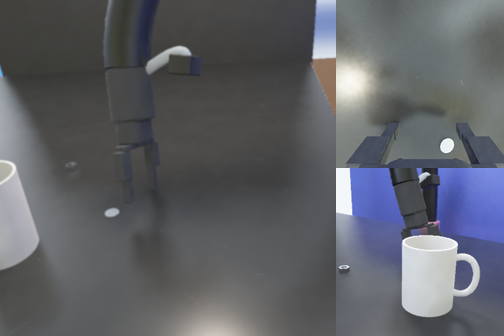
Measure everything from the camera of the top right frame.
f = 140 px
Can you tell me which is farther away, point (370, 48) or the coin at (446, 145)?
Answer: The coin at (446, 145)
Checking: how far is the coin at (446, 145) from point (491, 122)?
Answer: 7.4 centimeters
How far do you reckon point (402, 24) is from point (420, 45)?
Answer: 3.0 centimeters
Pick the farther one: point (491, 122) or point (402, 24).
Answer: Point (491, 122)
